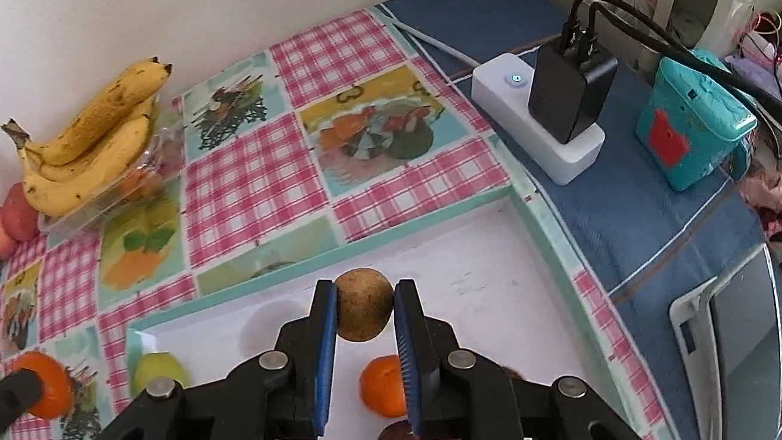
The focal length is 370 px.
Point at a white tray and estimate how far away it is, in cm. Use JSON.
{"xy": [476, 267], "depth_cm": 21.8}
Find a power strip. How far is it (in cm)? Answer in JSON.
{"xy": [499, 81], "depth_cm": 26.3}
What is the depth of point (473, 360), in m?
0.078
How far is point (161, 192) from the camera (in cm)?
32.0
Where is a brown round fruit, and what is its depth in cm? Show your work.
Pixel: (364, 294)
Edges: (363, 268), (366, 340)
Apparent span = √((366 - 363)² + (340 - 268)²) = 72 px
Physical span ≈ 2.6 cm
Depth = focal length · physical span / apparent span = 370 · 2.6 / 72 = 13.4 cm
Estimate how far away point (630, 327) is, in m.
0.176
